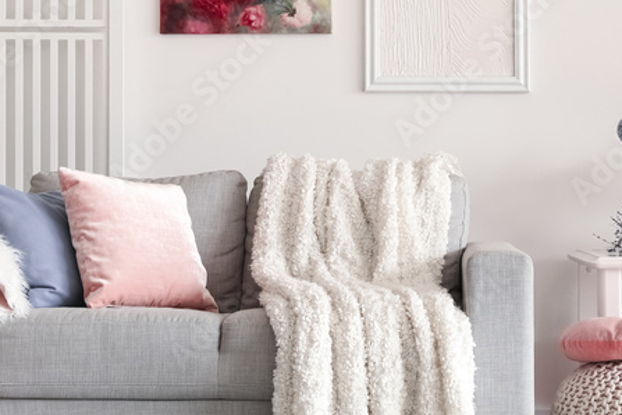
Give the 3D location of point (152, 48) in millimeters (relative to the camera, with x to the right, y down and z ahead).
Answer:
(-538, -539, 3964)

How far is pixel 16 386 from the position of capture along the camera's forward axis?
2.91m

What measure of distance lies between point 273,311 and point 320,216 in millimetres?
555

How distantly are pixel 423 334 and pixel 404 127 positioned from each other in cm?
123

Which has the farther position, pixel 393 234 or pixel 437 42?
pixel 437 42

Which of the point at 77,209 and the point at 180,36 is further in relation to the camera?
the point at 180,36

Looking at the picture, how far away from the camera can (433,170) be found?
11.2ft

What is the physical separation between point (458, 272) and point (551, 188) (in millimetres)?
864

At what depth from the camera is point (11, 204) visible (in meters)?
3.20

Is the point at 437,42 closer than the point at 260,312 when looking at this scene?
No

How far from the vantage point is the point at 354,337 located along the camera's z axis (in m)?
2.89

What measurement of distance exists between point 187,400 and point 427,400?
1.91 feet

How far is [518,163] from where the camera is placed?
397 centimetres

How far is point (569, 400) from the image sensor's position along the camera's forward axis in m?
3.20

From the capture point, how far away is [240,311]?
10.5ft

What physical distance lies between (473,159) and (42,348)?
66.4 inches

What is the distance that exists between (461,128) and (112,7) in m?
1.24

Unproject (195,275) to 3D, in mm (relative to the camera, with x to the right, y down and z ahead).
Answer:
(-319, 185, 3290)

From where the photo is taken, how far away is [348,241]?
3.37m

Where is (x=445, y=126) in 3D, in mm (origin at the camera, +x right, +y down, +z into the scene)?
(457, -276, 3974)

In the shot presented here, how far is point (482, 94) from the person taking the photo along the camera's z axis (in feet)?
13.0
